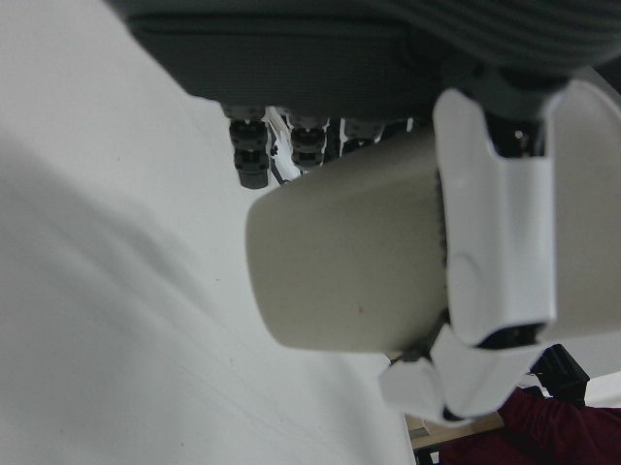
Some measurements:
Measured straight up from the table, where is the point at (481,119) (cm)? Its height is 18 cm.
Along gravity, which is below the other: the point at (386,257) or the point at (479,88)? The point at (386,257) is lower.
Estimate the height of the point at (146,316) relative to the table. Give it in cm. Its height is 0 cm.
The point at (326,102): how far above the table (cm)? Its height is 16 cm.
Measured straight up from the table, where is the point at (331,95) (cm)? It's 16 cm up.
